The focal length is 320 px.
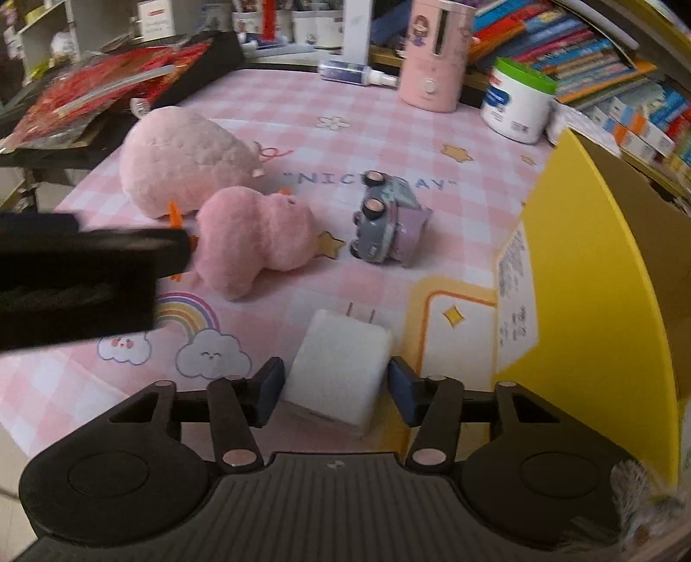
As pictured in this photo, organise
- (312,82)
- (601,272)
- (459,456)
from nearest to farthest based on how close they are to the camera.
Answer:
1. (601,272)
2. (459,456)
3. (312,82)

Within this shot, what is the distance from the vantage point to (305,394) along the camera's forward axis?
12.6 cm

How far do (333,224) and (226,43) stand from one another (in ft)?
1.49

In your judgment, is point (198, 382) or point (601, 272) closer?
point (601, 272)

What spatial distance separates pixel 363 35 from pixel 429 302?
1.409 ft

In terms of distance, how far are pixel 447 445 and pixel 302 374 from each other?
8.0 centimetres

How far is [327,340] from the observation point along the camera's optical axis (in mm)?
141

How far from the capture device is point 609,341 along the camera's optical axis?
0.256 feet

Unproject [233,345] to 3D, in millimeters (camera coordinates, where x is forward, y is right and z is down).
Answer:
(178, -57, 33)

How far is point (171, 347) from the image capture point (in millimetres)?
173

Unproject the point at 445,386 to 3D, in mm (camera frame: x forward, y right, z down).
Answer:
(91, 34, 30)

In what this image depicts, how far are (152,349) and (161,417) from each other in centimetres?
12.5

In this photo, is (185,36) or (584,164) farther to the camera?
(185,36)

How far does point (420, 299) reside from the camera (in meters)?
0.20

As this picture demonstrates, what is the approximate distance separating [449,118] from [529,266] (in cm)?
30.7

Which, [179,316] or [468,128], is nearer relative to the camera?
[179,316]

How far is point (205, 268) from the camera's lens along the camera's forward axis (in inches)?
6.82

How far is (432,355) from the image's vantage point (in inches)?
7.08

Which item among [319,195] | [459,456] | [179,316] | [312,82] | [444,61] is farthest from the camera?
[312,82]

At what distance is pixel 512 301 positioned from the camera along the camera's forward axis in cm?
17.4

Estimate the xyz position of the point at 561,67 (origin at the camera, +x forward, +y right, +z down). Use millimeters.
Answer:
(358, 400, -385)

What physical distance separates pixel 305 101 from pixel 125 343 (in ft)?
1.17

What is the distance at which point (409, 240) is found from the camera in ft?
0.64
